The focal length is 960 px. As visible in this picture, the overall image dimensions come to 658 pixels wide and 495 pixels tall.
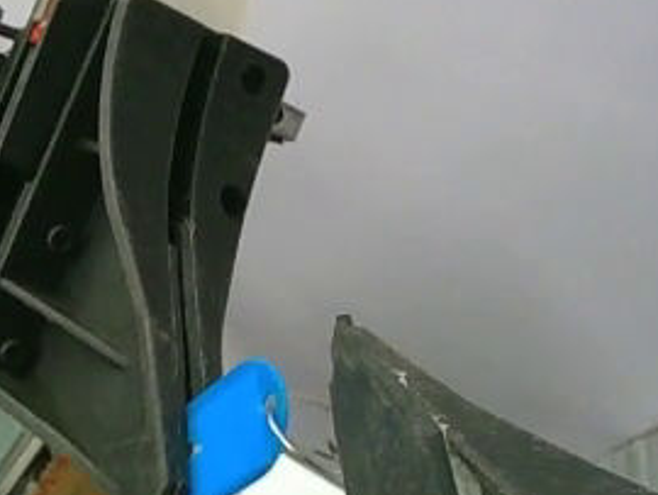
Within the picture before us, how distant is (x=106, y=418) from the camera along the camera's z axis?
0.192 meters

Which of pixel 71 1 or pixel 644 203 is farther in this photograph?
pixel 644 203

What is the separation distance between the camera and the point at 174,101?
0.218 metres

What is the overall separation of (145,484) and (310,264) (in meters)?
0.555

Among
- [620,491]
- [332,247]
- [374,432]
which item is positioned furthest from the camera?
[332,247]

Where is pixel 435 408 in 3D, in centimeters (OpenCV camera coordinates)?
(1.1, 1.8, 11.1)

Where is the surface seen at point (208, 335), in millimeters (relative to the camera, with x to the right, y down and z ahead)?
(-25, 18, 196)

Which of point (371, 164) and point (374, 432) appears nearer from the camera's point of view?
point (374, 432)

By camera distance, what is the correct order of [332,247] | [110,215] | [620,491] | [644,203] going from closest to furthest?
1. [620,491]
2. [110,215]
3. [644,203]
4. [332,247]

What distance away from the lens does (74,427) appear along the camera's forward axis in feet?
0.659

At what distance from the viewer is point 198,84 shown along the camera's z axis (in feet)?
0.746

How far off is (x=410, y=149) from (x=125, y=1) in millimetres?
458

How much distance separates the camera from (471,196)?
0.670 m

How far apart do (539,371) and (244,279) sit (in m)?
0.226

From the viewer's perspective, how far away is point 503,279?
0.700 metres

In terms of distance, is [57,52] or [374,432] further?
[57,52]

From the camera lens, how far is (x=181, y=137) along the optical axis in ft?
0.736

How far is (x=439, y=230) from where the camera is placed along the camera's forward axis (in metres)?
0.688

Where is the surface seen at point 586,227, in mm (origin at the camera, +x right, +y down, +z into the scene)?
(165, -13, 666)

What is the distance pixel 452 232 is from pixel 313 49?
0.161 meters

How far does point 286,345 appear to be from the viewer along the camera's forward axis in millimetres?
775

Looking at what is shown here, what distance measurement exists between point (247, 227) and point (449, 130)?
0.170 metres

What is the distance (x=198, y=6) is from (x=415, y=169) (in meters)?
0.431
